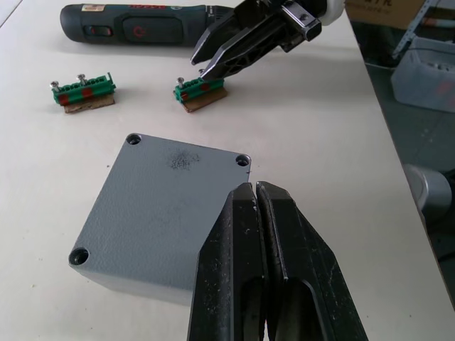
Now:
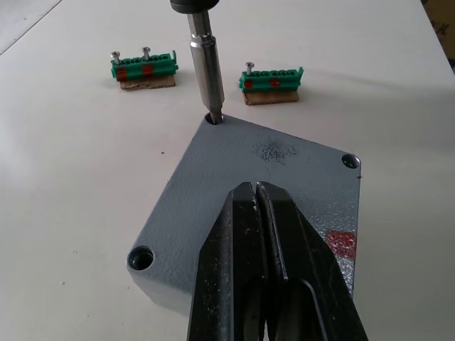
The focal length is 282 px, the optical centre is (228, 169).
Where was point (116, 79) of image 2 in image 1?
[60, 104]
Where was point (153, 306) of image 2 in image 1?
[108, 294]
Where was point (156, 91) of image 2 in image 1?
[98, 111]
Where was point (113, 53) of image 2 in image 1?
[52, 83]
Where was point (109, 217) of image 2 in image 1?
[65, 228]
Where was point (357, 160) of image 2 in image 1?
[248, 158]
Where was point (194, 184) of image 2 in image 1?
[118, 195]
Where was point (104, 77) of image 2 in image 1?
[48, 103]
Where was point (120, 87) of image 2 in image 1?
[64, 111]
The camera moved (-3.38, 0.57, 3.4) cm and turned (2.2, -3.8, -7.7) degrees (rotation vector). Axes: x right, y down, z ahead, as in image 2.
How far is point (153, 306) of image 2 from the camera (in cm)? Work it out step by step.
Match in image 1: (108, 294)
Lens distortion: small
With the camera's turn undone = (108, 294) rotated by (-2.2, 3.8, 7.7) degrees = (112, 288)
Shift in x = 112 - 153 = -41 px
Pixels from centre = 112 - 228 = -116 px
Depth = (focal length · move right - pixels from centre · move ahead) / shift = (282 · (-3.38) - (-116) · 3.4) / (-41) = (-953.16 - (-394.4)) / (-41) = -558.76 / (-41) = 13.6 cm
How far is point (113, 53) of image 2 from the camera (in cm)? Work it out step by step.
Match in image 1: (52, 83)
Lens distortion: small
With the camera's turn undone = (52, 83) rotated by (-2.2, 3.8, 7.7) degrees = (90, 77)
Shift in y = 77 - 53 = 24 px
Pixels from centre = 77 - 169 = -92 px
Depth = (focal length · move down - pixels from centre · move ahead) / shift = (282 · 0.57 - (-92) · 3.4) / 24 = (160.74 - (-312.8)) / 24 = 473.54 / 24 = 19.7 cm
